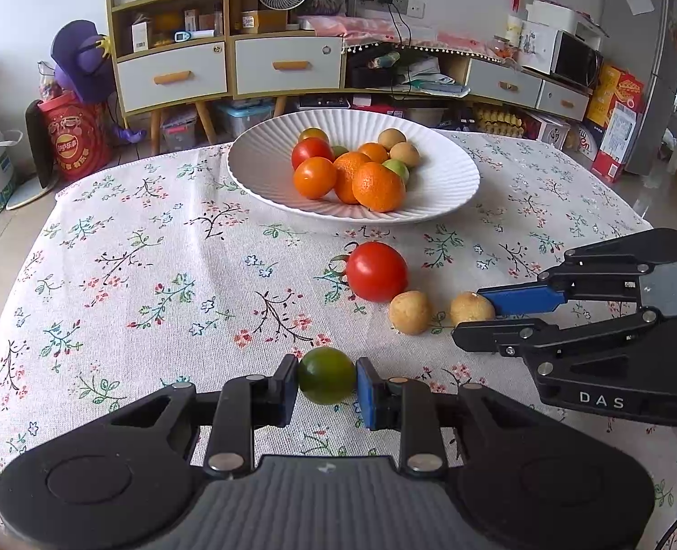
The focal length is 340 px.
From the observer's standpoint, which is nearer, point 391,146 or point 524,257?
point 524,257

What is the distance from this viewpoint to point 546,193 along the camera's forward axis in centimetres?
34.5

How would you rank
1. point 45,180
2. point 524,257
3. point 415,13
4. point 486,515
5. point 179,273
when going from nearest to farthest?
point 486,515 < point 179,273 < point 524,257 < point 45,180 < point 415,13

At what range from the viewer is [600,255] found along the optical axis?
146mm

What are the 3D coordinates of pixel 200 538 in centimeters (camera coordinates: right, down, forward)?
(-2.1, 4.0, 3.7)

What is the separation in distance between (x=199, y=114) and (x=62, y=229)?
924mm

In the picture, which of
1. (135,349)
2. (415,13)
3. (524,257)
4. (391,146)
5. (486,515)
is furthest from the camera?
(415,13)

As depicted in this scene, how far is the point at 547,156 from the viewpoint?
1.426 ft

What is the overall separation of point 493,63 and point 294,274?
1.401 metres

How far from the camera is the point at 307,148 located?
25.2 cm

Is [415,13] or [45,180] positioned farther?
[415,13]

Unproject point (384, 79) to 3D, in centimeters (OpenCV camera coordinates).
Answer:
(16.9, -69.8, 105.6)

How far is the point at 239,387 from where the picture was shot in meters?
0.094

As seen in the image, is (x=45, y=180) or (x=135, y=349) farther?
(x=45, y=180)

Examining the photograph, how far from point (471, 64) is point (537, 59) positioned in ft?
1.590

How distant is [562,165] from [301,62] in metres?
0.865

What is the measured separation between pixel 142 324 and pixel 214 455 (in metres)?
0.150

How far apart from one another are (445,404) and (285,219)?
0.190 meters

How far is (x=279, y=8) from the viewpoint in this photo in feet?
2.852

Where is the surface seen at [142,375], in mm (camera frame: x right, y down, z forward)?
(-105, 54, 153)

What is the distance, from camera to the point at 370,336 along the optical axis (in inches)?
7.29

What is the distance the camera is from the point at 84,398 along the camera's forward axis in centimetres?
13.7

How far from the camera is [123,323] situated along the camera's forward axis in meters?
0.176
